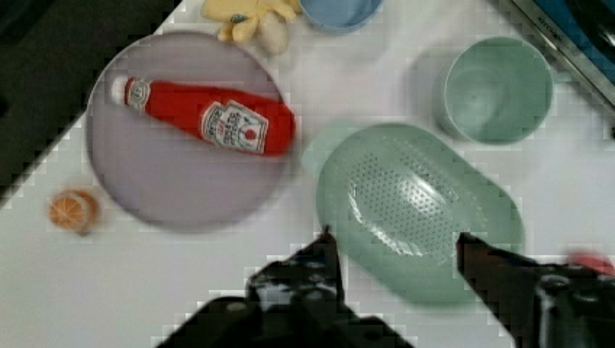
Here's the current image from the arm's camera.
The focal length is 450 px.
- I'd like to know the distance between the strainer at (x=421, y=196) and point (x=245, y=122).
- 0.232m
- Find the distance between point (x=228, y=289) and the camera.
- 0.584m
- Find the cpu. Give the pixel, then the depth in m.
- This photo doesn't show any cpu.
